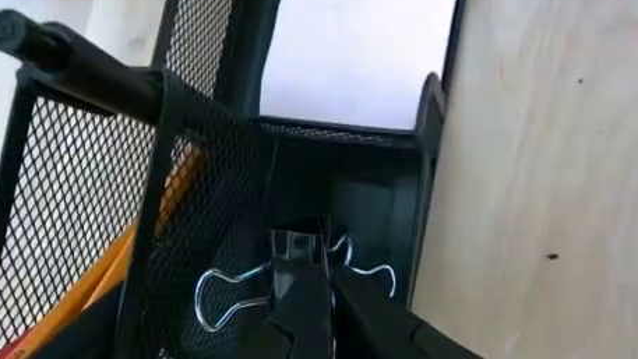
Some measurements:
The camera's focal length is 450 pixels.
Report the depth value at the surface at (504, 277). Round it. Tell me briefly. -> The distance from the camera to the surface at (504, 277) is 17 centimeters.
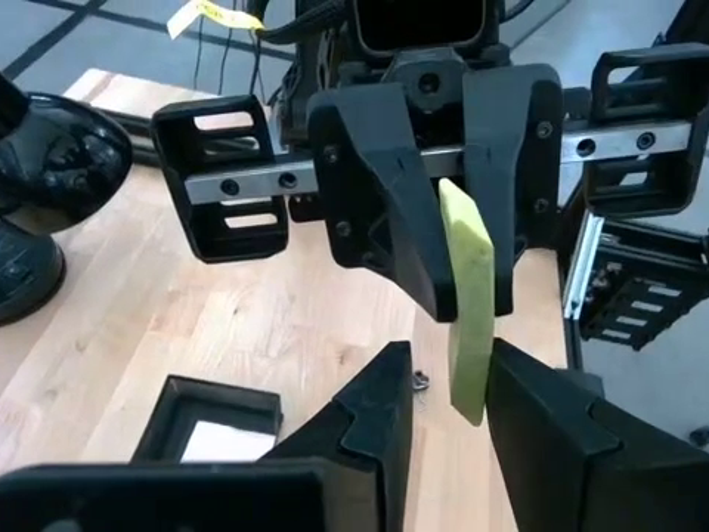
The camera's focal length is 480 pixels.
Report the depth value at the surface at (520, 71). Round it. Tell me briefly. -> The distance from the camera to the surface at (520, 71) is 14 centimeters.
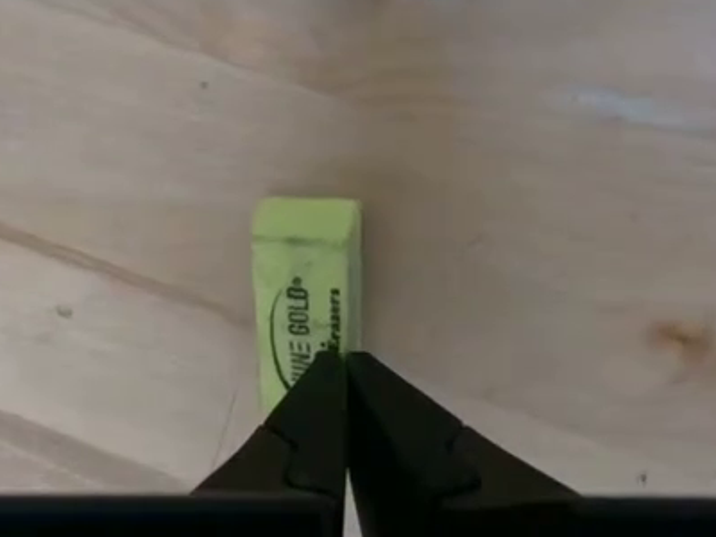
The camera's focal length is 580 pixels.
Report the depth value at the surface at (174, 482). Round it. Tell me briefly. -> The distance from the camera to the surface at (174, 482) is 13 centimeters.
